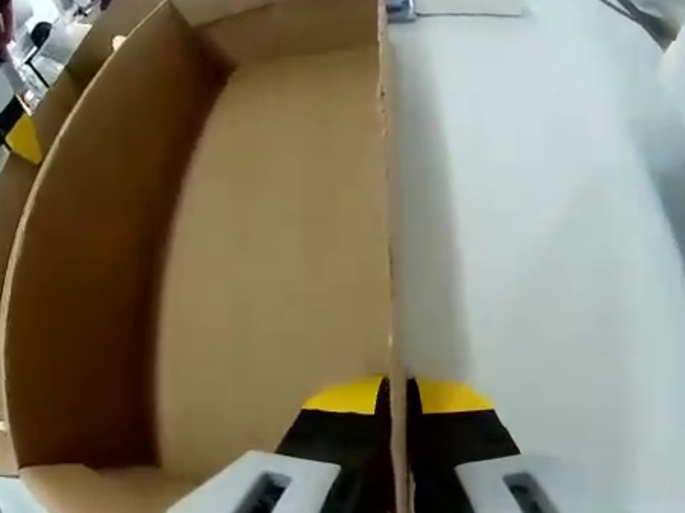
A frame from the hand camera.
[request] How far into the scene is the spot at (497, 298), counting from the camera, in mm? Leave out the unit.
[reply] 128
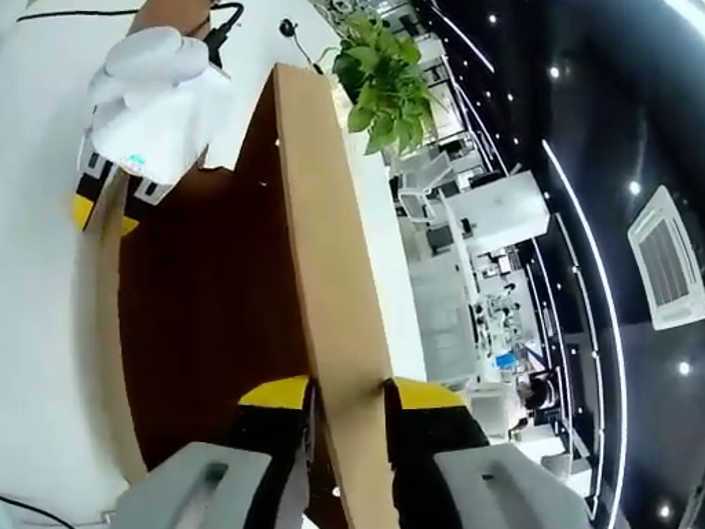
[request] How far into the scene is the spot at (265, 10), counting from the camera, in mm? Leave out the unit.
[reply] 633
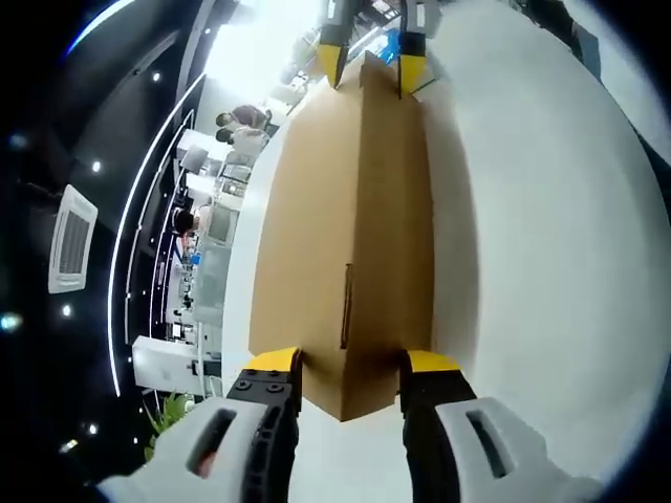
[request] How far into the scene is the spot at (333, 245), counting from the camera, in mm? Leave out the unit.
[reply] 120
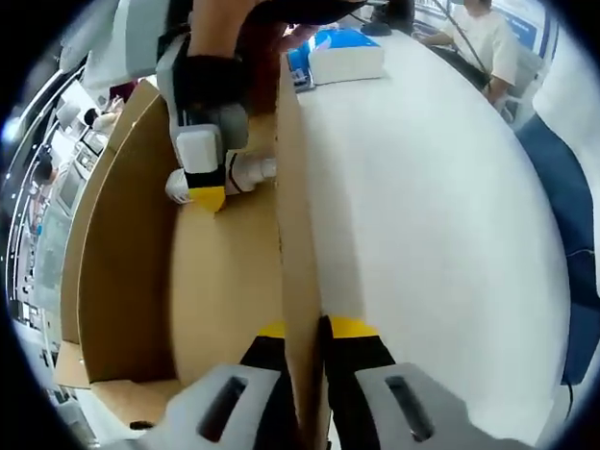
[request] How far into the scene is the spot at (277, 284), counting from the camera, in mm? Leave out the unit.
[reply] 133
